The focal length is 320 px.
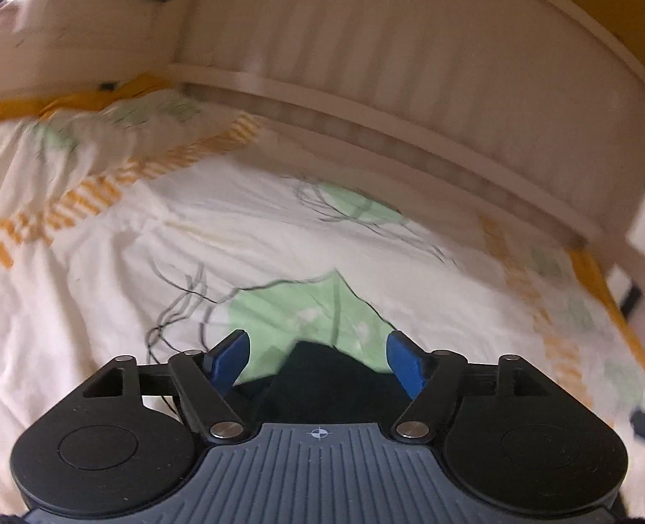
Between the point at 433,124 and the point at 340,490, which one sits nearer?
the point at 340,490

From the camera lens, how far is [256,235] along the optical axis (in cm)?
46.2

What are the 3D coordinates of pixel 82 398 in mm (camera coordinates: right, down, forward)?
(-63, 36, 59)

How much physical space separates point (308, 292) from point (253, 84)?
0.85m

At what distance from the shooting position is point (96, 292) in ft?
0.90

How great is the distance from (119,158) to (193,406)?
2.065 feet

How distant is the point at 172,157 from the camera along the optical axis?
0.63 metres

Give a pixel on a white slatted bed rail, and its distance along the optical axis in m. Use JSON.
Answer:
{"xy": [385, 68], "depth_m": 0.881}

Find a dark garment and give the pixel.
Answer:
(322, 384)

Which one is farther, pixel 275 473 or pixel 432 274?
pixel 432 274

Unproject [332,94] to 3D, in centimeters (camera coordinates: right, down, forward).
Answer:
(3.5, -56.0, 94.6)

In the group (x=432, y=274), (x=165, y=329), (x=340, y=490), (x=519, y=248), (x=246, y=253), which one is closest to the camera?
(x=340, y=490)

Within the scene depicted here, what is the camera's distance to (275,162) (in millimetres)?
824

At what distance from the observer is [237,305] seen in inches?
13.53

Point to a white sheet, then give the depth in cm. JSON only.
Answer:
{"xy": [237, 236], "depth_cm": 45.2}

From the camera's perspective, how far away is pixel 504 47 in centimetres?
75.0

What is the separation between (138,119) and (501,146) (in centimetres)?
111.7

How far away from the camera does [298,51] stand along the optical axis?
896 mm

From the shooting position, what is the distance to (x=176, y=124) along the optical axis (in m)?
0.74

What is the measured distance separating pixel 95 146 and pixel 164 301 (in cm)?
43.6
